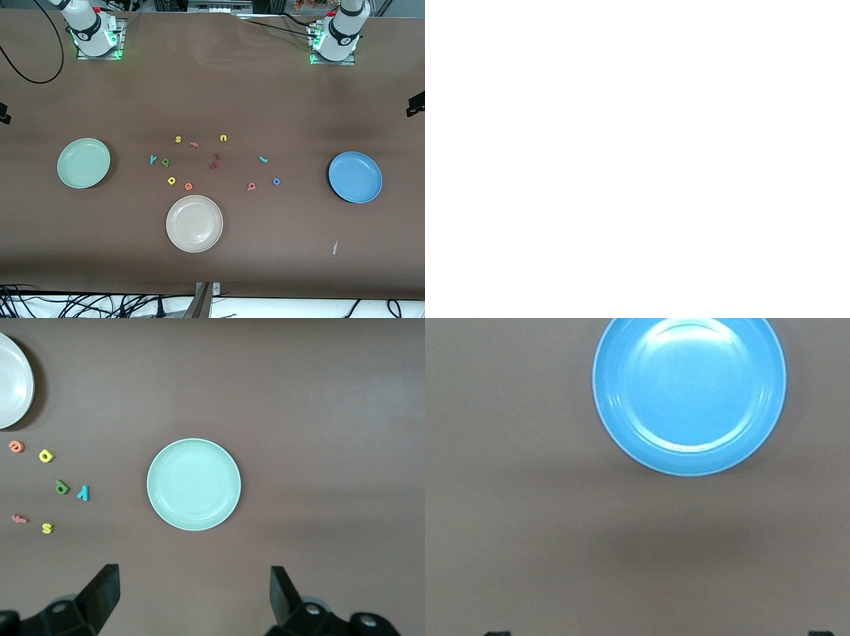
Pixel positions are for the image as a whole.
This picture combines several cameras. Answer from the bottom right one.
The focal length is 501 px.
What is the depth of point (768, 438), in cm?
54.7
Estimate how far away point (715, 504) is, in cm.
56.0
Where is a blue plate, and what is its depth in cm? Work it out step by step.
Pixel: (689, 379)
Opposite edges: (591, 379), (786, 379)
Apparent size = 786 - 591 = 195 px
True size ~ 19.8 cm
Distance = focal length * true size / apparent size = 501 * 19.8 / 195 = 50.9 cm
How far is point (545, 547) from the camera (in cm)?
56.6
